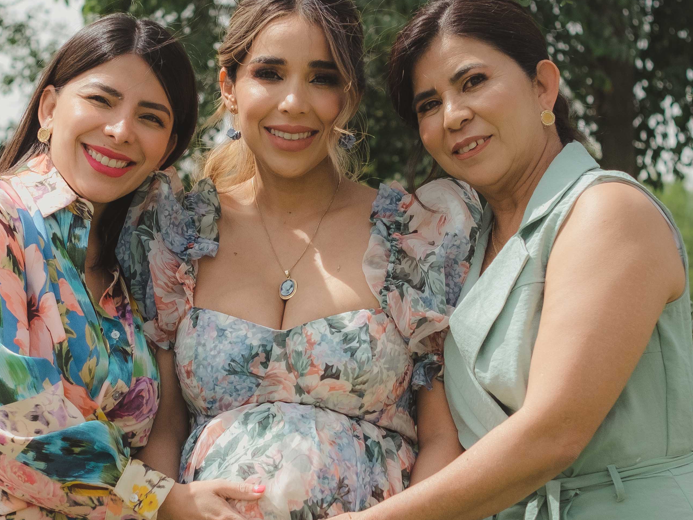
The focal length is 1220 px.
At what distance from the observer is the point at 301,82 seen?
2501 millimetres

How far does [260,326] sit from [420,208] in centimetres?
44

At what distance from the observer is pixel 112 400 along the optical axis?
7.71 ft

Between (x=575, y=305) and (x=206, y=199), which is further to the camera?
(x=206, y=199)

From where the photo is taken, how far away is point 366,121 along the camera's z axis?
10.4 feet

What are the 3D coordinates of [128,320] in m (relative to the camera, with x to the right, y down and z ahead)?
(-0.45, 0.13, 2.50)

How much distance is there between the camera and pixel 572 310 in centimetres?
216

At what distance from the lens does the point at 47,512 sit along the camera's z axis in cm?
224

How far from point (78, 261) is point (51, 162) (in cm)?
22

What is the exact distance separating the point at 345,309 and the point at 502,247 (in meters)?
0.33

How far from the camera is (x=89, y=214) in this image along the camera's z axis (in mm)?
2437

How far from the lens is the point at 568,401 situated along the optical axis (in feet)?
7.00

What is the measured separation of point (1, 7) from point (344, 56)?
286 inches

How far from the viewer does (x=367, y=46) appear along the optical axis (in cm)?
284

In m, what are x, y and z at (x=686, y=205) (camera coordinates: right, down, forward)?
(10.73, -1.72, 39.22)

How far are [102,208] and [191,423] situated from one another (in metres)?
0.52

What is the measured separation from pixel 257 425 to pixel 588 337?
25.0 inches

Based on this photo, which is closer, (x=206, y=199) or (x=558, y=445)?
(x=558, y=445)

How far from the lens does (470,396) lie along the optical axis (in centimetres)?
233

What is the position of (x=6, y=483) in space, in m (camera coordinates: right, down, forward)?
(-0.61, 0.40, 2.14)
